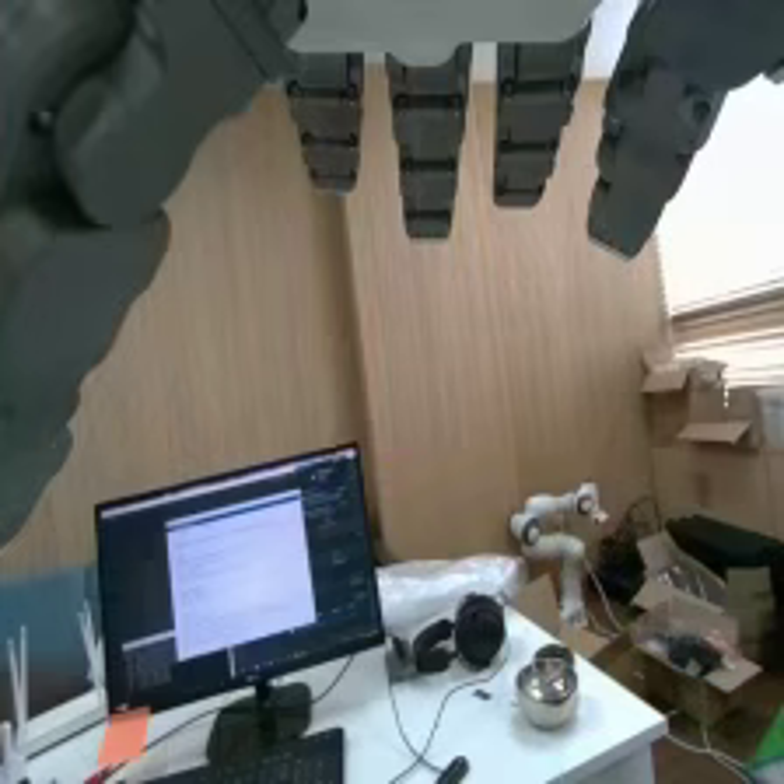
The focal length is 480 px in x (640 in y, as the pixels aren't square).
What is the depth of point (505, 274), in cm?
302.2
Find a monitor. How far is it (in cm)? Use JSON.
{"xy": [257, 575], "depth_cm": 97.5}
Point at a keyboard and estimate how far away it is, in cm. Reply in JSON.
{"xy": [316, 757], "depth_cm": 83.1}
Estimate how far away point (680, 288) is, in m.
3.255
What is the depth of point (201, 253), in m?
2.533
